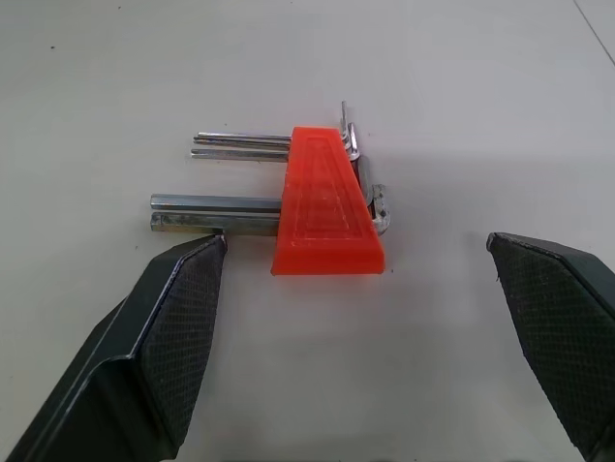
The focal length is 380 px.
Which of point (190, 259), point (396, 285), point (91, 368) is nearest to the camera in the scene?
point (91, 368)

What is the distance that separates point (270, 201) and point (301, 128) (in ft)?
0.08

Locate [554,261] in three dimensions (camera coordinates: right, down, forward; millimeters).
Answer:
(48, 6, 75)

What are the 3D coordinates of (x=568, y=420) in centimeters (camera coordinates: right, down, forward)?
(4.8, 3.5, 7.0)

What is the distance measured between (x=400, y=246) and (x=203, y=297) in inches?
2.42

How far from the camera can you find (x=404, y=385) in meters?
0.10

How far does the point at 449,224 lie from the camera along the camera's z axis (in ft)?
0.40

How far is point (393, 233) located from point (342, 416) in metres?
0.05

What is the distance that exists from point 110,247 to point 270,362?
5.2cm

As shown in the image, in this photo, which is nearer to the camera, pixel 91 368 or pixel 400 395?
pixel 91 368

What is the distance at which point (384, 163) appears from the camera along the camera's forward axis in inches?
5.13

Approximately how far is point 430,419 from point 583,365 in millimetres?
40

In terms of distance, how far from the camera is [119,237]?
0.339 feet

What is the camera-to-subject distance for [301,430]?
9.0 cm

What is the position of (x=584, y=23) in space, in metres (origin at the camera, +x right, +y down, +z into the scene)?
(0.142, -0.106, 0.196)

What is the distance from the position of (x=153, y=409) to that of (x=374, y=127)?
111 millimetres

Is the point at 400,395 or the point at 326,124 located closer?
the point at 400,395

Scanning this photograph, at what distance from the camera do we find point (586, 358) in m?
0.07

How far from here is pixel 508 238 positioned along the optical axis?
95 mm

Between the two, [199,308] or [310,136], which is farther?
[310,136]

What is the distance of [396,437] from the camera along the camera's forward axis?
0.09 metres

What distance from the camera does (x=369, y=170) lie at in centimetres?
12.8

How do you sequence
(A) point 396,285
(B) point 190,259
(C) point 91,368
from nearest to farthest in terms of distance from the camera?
(C) point 91,368
(B) point 190,259
(A) point 396,285
